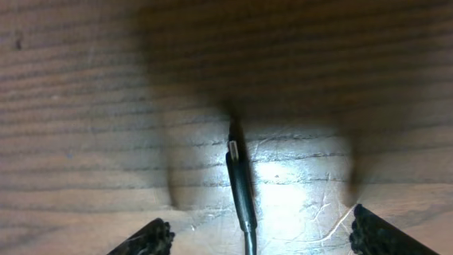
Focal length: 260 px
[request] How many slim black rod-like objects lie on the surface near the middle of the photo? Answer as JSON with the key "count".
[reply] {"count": 1}
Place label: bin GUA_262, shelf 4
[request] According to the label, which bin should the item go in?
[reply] Bin GUA_262
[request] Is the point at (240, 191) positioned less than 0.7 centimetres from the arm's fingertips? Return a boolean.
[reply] False
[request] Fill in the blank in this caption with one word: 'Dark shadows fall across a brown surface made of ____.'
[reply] Wood
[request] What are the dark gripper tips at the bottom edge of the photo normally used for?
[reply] Gripping and picking things up
